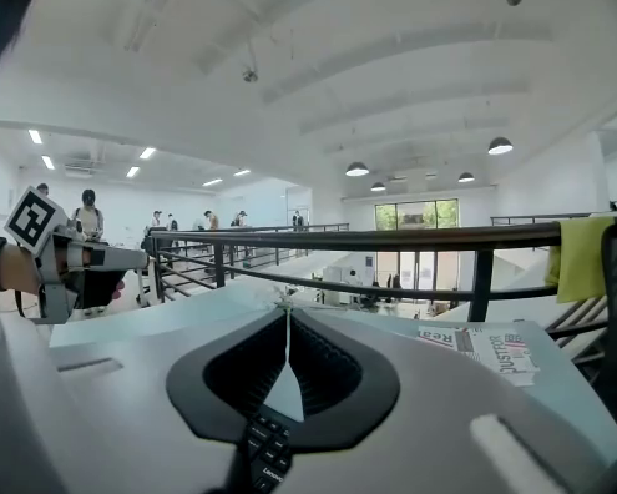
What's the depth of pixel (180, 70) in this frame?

1.71 metres

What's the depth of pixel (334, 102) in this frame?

3.34 metres

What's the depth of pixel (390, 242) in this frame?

0.66 metres

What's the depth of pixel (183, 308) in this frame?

0.61 metres

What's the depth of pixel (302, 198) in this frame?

5.81 metres

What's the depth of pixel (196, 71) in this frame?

1.86 metres

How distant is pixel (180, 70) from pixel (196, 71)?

0.26 metres

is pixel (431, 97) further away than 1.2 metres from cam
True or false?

true

